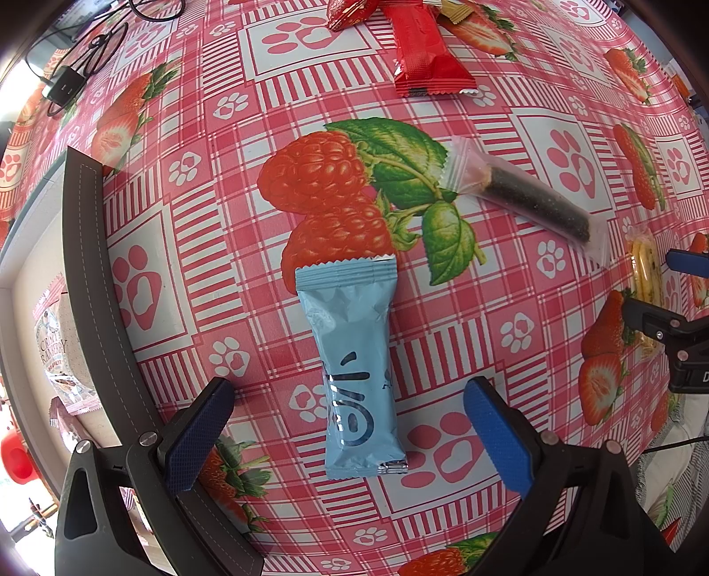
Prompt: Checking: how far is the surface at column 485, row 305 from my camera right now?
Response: 10.8 cm

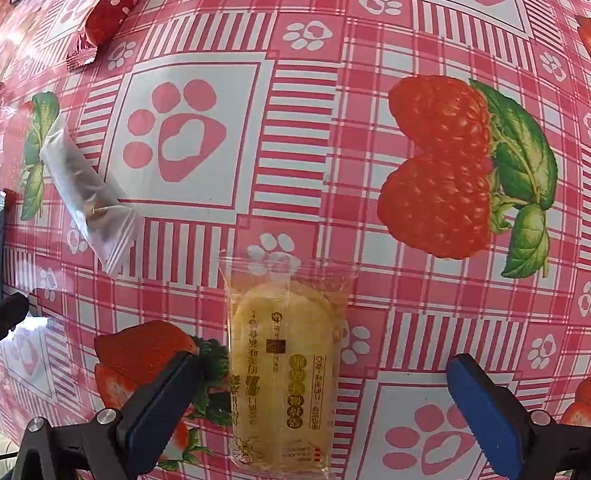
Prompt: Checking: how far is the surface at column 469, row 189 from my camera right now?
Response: 12.0 cm

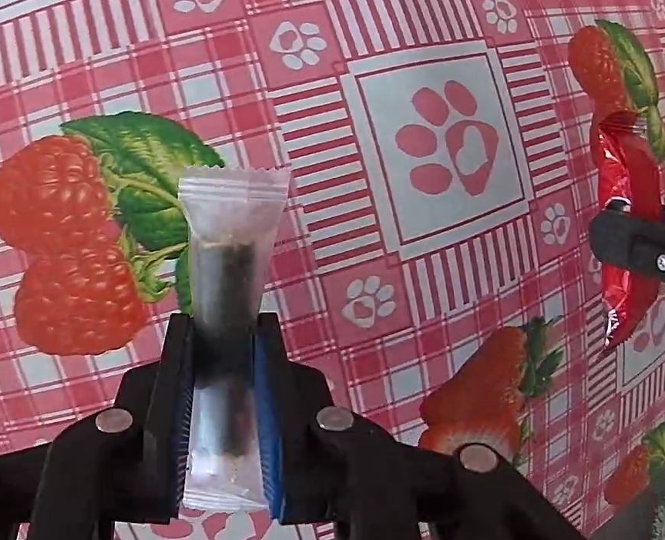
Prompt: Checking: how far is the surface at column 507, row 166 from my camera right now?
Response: 18.8 cm

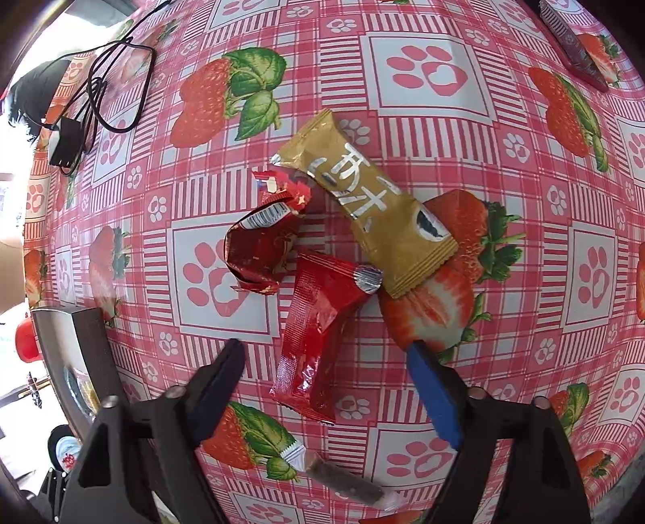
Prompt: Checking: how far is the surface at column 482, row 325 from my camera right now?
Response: 10.6 cm

